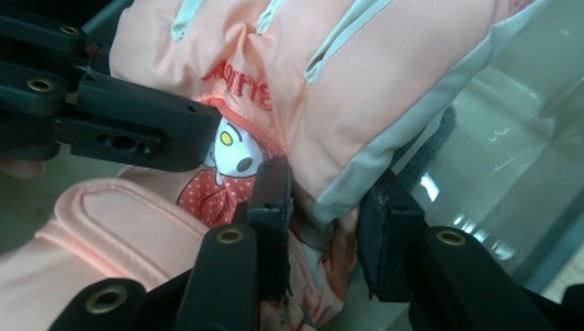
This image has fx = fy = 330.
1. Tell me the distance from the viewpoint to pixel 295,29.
roughly 9 cm
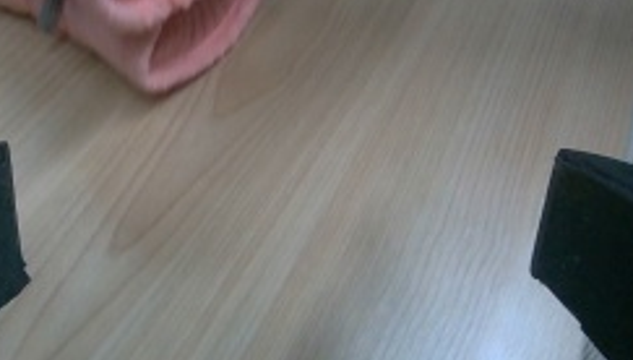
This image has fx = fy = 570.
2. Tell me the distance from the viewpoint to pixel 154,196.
roughly 17 cm
